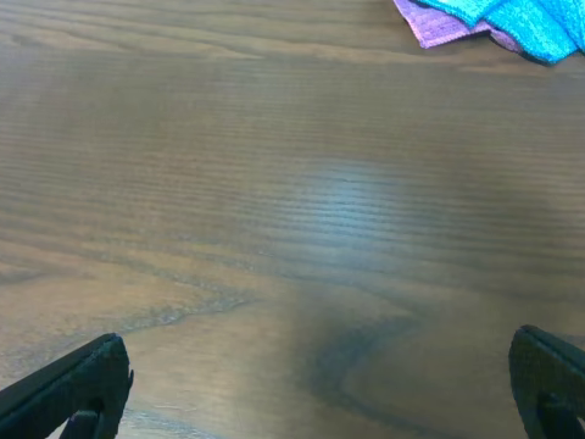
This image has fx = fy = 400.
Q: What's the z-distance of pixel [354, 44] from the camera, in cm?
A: Approx. 28.8 centimeters
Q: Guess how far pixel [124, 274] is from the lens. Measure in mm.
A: Approx. 211 millimeters
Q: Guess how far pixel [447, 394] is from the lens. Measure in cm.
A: Approx. 17.0 centimeters
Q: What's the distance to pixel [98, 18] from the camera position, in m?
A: Approx. 0.326 meters
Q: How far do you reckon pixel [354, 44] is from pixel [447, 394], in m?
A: Approx. 0.238 meters
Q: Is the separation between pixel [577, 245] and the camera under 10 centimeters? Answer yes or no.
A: No
